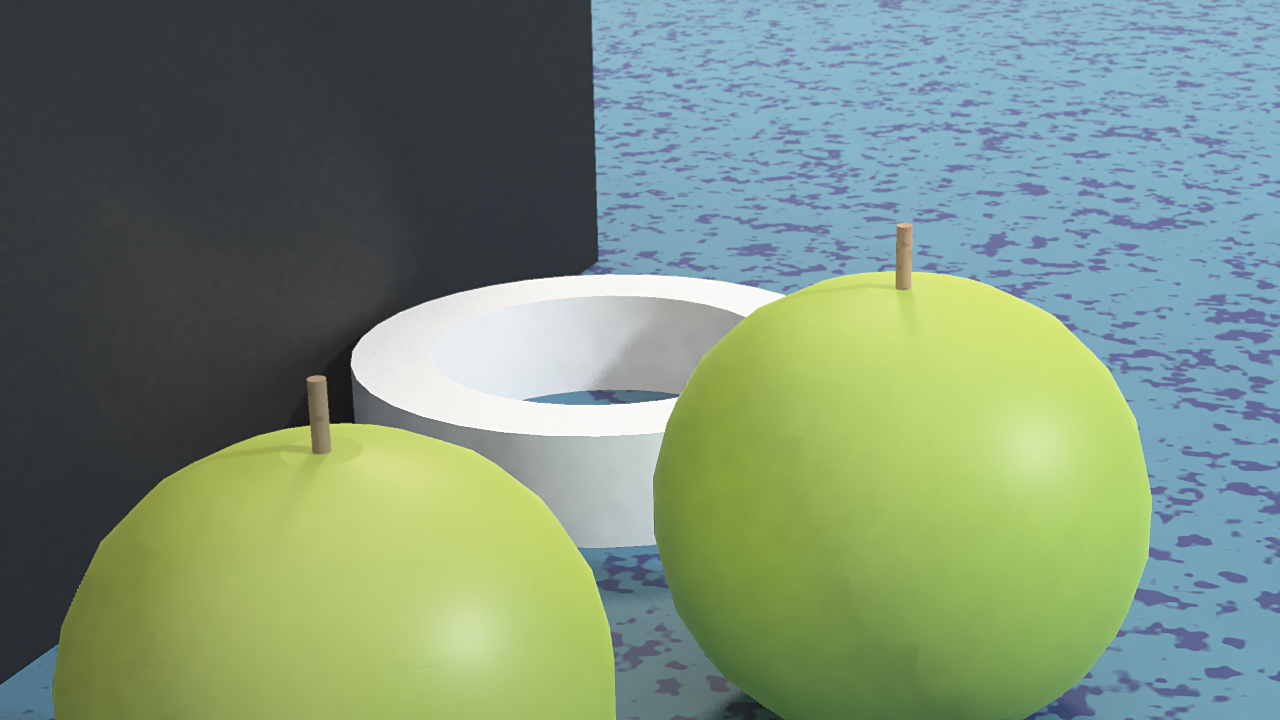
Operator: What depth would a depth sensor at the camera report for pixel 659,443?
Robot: 40.3 centimetres
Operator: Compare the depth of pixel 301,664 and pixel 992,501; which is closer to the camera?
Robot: pixel 301,664
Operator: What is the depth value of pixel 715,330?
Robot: 48.2 centimetres
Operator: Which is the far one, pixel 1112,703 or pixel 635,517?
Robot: pixel 635,517
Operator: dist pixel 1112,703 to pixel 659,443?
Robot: 10.5 centimetres
